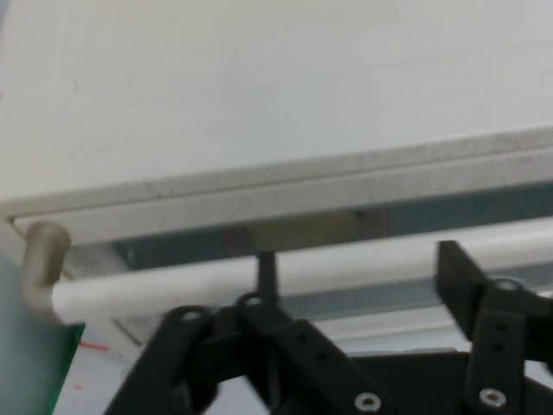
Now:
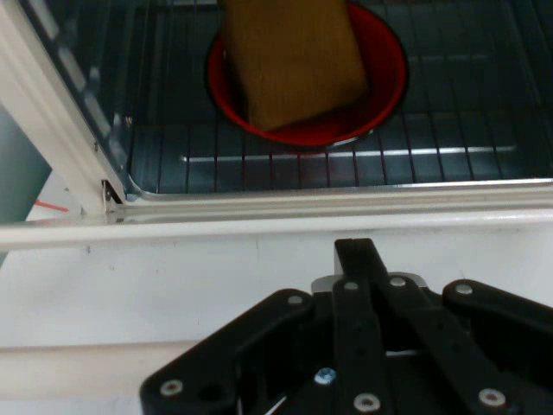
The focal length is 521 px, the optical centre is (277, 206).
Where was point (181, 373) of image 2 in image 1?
on the gripper
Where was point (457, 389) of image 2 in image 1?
on the gripper
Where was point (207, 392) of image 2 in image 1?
on the gripper
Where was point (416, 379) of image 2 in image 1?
on the gripper
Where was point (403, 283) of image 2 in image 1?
on the gripper
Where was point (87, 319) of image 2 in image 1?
out of view
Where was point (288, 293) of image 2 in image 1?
on the gripper
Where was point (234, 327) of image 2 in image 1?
on the gripper
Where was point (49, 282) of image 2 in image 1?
out of view
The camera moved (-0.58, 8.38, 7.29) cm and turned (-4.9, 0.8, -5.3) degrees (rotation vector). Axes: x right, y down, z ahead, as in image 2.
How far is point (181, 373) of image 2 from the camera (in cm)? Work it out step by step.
In image 1: it moves with the camera, so can't triangulate
Estimated depth ≈ 11.0 cm
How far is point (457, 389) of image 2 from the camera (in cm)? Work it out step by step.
In image 1: it moves with the camera, so can't triangulate
Estimated depth ≈ 9.7 cm
